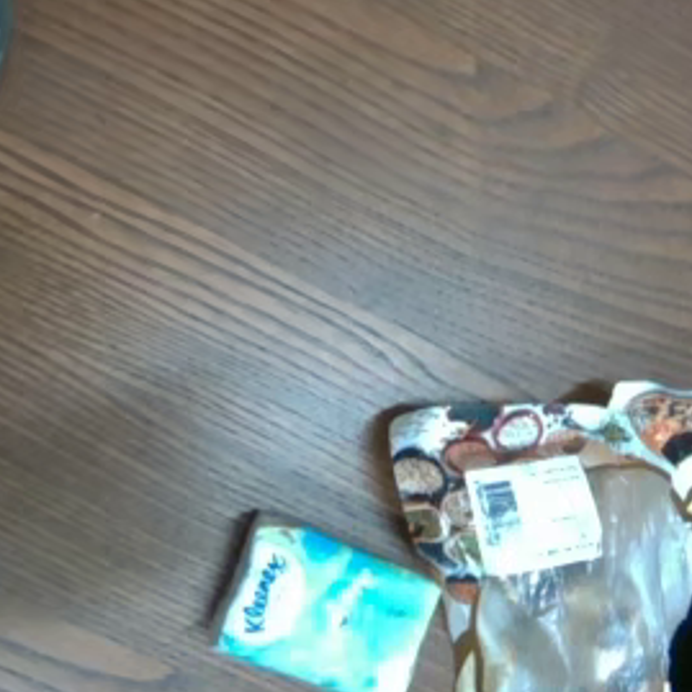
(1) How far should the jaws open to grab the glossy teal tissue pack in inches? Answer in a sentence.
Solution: Edge to edge, the glossy teal tissue pack spans 2.0 inches.
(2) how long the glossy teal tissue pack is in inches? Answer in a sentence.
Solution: The overall length of the glossy teal tissue pack works out to 2.9 inches.
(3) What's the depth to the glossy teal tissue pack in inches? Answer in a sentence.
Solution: The camera is separated from the glossy teal tissue pack by 12.2 inches.
